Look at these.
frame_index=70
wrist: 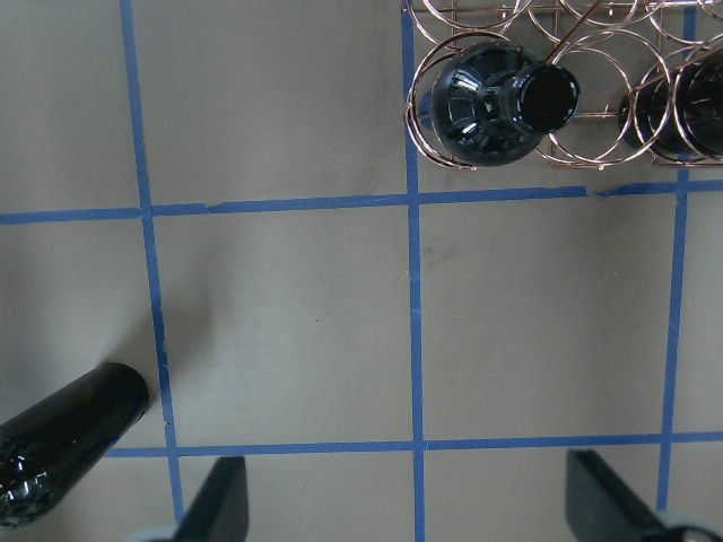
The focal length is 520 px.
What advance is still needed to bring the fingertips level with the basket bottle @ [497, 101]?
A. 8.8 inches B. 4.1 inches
B
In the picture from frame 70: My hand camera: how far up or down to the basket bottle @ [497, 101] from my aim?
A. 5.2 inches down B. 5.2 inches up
B
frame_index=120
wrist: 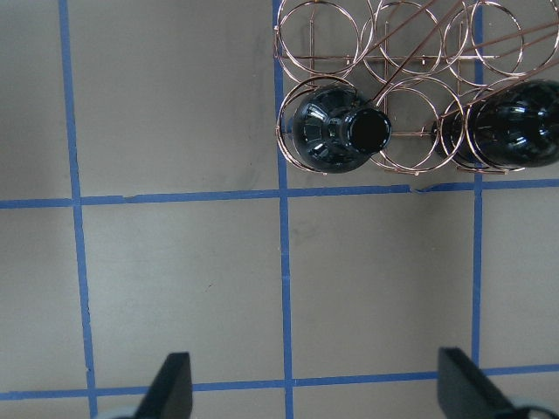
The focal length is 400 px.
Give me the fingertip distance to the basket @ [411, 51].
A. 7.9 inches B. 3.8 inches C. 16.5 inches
C
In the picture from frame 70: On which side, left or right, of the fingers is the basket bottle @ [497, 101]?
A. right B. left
A
